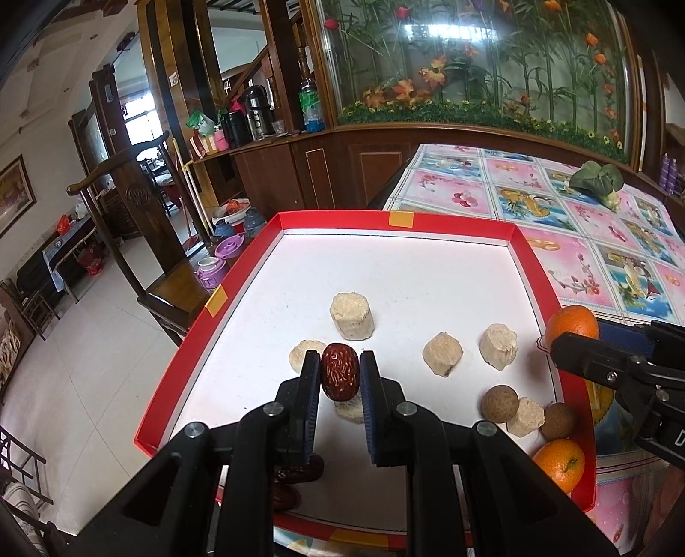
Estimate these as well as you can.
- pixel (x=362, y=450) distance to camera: 12.4 centimetres
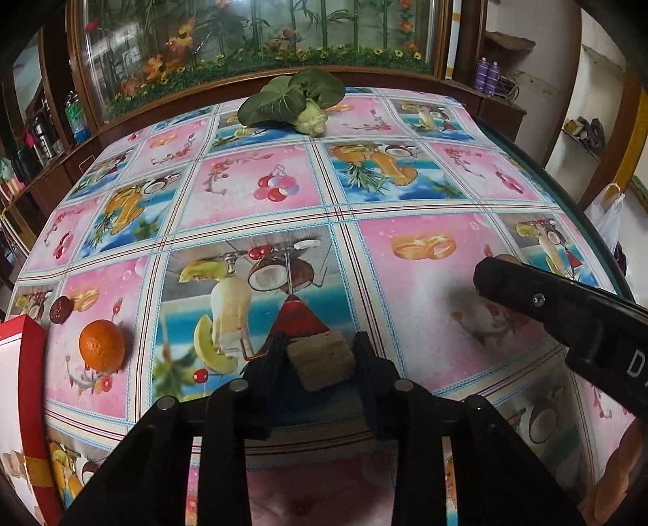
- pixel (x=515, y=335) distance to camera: 12.7 centimetres
